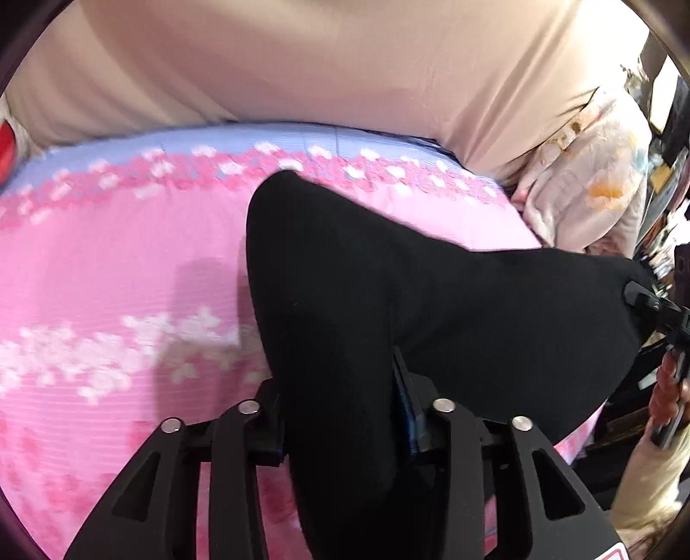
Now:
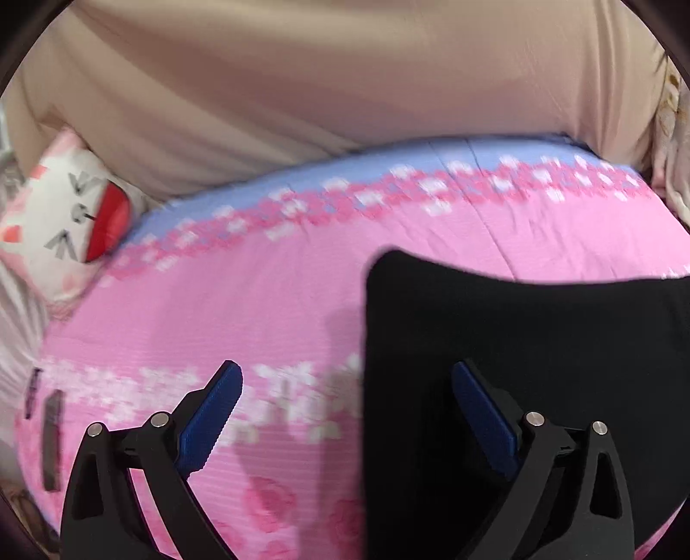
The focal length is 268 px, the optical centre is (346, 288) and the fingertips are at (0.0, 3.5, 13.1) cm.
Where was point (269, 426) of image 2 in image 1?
[139, 372]
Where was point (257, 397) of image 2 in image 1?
[125, 345]
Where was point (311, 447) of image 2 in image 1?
[174, 387]
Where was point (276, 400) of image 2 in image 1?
[142, 347]
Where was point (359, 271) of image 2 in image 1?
[213, 234]
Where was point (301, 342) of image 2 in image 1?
[159, 295]
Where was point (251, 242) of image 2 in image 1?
[119, 200]
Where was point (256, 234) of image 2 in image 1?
[125, 191]
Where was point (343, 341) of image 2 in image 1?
[194, 295]
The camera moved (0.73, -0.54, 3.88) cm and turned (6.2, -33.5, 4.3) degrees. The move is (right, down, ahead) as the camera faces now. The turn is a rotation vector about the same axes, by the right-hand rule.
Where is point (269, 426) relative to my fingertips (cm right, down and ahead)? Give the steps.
Same point in image 1: (139, 372)
Lens distortion: too large to triangulate
Depth ≈ 16.0 cm
Right of the camera ≈ -5.2 cm
Down from the camera ≈ 9.4 cm
From the fingertips = (right, down, depth) - fingertips = (-5.2, 9.4, 16.0) - (0.0, 3.5, 13.1) = (-5.2, 5.9, 2.9) cm
Between the fingers? no
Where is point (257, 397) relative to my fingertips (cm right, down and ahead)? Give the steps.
Same point in image 1: (125, 345)
Lens distortion: too large to triangulate
Depth ≈ 17.6 cm
Right of the camera ≈ -6.5 cm
Down from the camera ≈ 7.9 cm
From the fingertips = (right, down, depth) - fingertips = (-6.5, 7.9, 17.6) - (0.0, 3.5, 13.1) = (-6.5, 4.4, 4.5) cm
Between the fingers? no
